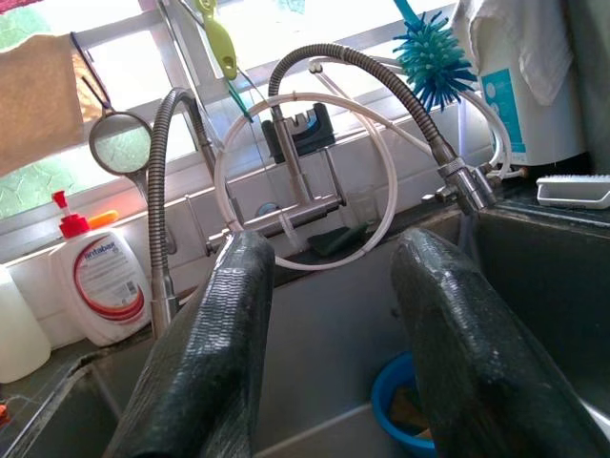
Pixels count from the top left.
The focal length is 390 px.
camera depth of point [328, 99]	45.6 cm.
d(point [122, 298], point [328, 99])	34.7 cm.
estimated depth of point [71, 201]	56.2 cm.
